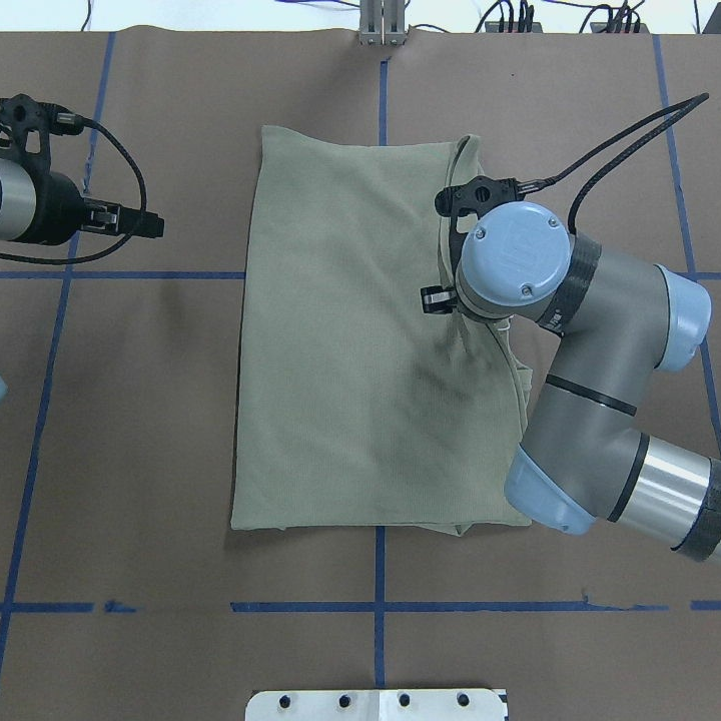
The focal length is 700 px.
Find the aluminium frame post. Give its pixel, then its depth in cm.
(382, 22), 98.6 cm
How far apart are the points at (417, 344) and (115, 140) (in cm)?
51.5
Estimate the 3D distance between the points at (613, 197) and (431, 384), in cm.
36.4
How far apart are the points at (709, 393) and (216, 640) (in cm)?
63.5
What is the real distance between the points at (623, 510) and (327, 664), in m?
0.381
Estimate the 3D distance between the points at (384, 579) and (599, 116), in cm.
69.4
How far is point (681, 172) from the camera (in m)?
0.966
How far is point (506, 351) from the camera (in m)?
0.830
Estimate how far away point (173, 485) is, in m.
0.801
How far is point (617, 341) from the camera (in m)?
0.531
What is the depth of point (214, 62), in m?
1.024
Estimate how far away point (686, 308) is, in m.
0.529
